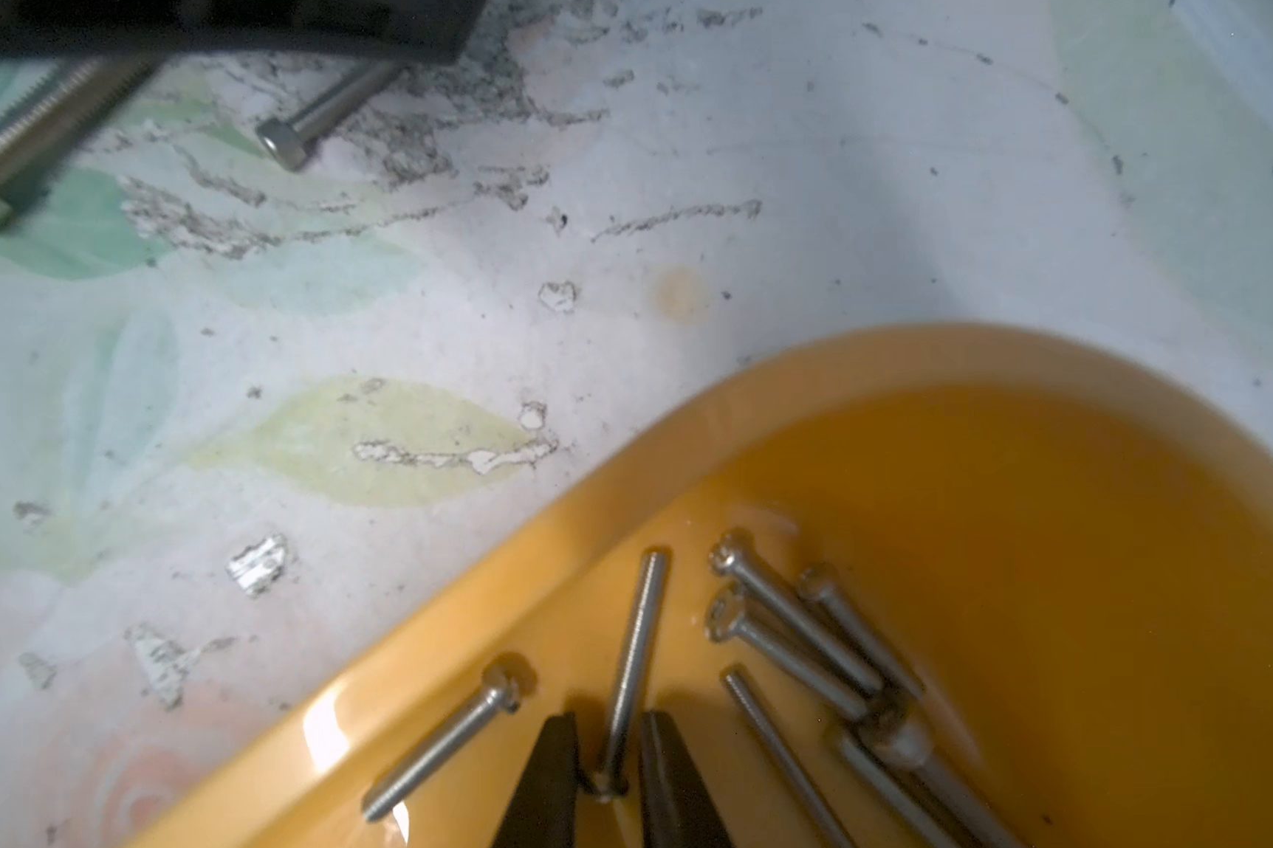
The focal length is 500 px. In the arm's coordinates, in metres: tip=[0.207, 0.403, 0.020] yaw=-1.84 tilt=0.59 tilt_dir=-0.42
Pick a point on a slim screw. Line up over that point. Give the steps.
Slim screw: pixel (638, 642)
Where the gripper would land: (600, 732)
Gap right in the image ≈ 0.007 m
Gap up in the image ≈ 0.015 m
Image right, in the arm's axes = (cos(yaw), sin(yaw)) = (cos(-1.84), sin(-1.84)) = (-0.266, -0.964)
Image up, in the arm's axes = (-sin(yaw), cos(yaw)) = (0.964, -0.266)
Move = gap right × image right + gap up × image up = 0.007 × (-0.266, -0.964) + 0.015 × (0.964, -0.266) = (0.013, -0.011) m
Target = tip + move = (0.207, 0.403) + (0.013, -0.011) = (0.220, 0.392) m
Distance to move = √(0.013² + (-0.011)²) = 0.017 m
Lined up before the move (within 0.02 m)? 0.017 < 0.02, so yes
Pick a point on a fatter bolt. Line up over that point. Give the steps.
Fatter bolt: pixel (12, 152)
Where the gripper would land: (600, 732)
Gap right in the image ≈ -0.117 m
Gap up in the image ≈ 0.104 m
Image right, in the arm's axes = (cos(yaw), sin(yaw)) = (cos(-1.84), sin(-1.84)) = (-0.266, -0.964)
Image up, in the arm's axes = (-sin(yaw), cos(yaw)) = (0.964, -0.266)
Move = gap right × image right + gap up × image up = -0.117 × (-0.266, -0.964) + 0.104 × (0.964, -0.266) = (0.131, 0.085) m
Target = tip + move = (0.207, 0.403) + (0.131, 0.085) = (0.338, 0.488) m
Distance to move = √(0.131² + 0.085²) = 0.156 m
Lined up before the move (within 0.02 m)? 0.156 ≥ 0.02, so no
